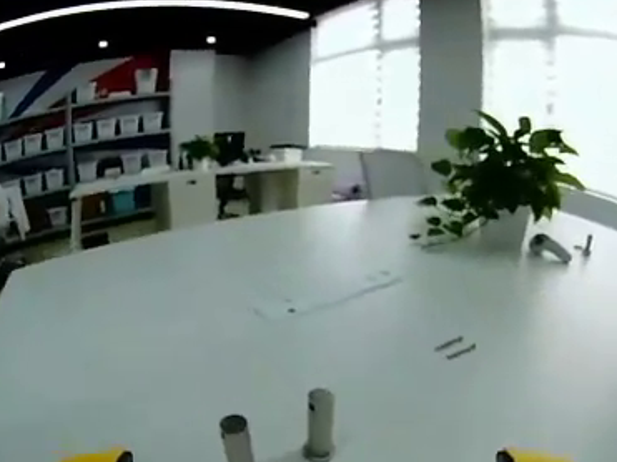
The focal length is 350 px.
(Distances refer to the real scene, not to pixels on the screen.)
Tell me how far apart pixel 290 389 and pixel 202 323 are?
0.182m

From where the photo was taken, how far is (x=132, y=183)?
103.90 inches

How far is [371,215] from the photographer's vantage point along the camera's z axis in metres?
1.114

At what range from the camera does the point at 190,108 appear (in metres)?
4.906

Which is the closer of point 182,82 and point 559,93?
point 559,93

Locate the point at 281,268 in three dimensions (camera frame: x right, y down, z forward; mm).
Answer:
(-49, 69, 649)

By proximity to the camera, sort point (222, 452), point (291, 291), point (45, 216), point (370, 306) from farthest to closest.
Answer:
point (45, 216)
point (291, 291)
point (370, 306)
point (222, 452)

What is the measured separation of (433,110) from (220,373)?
9.771 feet

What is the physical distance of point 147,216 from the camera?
4511 mm

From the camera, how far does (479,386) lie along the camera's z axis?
12.61 inches

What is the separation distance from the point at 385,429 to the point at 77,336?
0.420m

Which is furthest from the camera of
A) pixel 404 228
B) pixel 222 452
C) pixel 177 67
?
pixel 177 67

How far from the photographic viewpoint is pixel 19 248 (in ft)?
10.759

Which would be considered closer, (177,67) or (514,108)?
(514,108)

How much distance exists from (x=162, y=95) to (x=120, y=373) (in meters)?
4.969

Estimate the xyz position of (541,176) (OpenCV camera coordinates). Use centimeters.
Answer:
(58.7, -16.8, 75.7)

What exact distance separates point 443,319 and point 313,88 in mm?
4311

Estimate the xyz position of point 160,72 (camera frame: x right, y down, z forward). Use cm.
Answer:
(-217.7, -250.6, 464.0)

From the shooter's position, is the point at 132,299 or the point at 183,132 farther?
the point at 183,132

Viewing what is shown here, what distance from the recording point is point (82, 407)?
272 mm

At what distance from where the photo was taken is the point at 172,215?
8.801 ft

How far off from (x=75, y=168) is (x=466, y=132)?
477.3cm

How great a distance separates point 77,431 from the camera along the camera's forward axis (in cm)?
24.1
